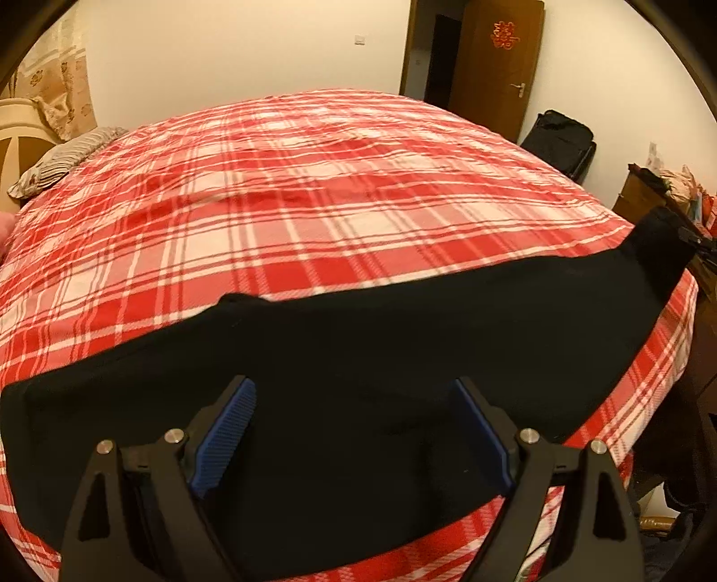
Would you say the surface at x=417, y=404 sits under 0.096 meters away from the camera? Nope
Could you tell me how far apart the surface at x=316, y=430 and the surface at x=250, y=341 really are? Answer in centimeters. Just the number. 6.4
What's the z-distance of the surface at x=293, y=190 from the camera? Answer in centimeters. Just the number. 30.4
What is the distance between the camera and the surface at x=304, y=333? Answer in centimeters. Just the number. 15.8
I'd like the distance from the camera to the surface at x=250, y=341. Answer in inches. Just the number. 6.0
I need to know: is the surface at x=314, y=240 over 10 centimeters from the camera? Yep
